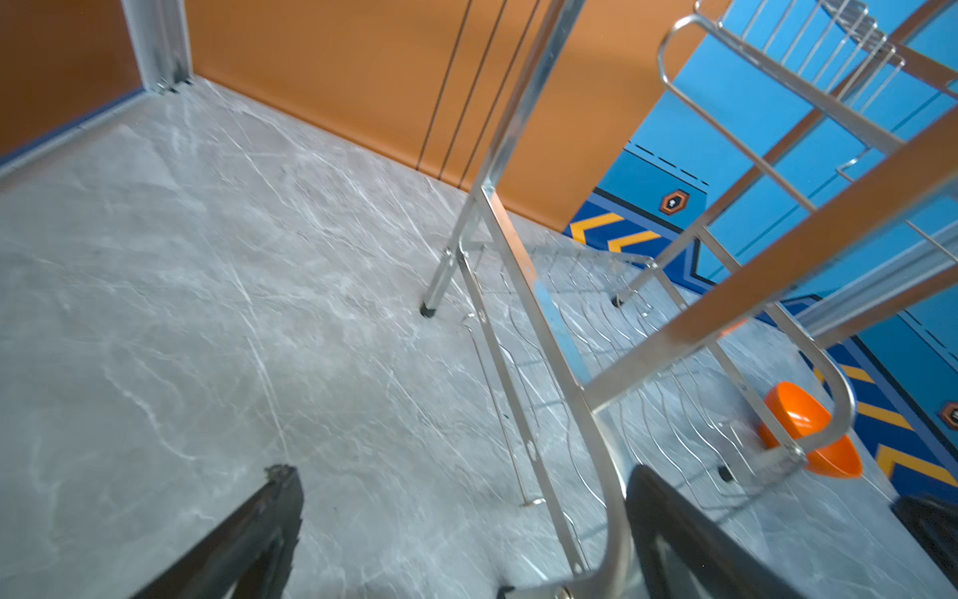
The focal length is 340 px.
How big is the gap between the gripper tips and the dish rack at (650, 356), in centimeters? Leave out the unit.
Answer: 8.4
